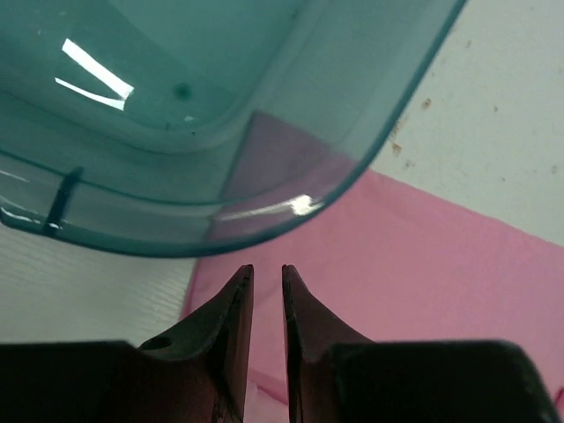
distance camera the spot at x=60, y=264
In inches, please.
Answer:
6.2
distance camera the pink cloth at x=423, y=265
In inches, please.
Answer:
10.0
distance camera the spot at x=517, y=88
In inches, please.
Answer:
10.4
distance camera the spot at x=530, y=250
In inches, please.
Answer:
12.1
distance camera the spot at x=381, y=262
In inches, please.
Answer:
9.3
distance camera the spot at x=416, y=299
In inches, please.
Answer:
10.1
